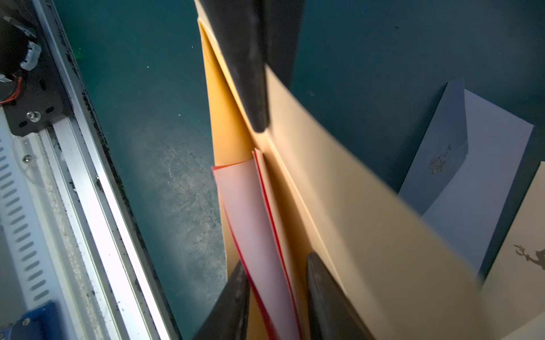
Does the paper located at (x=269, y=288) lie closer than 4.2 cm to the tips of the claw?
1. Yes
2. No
1
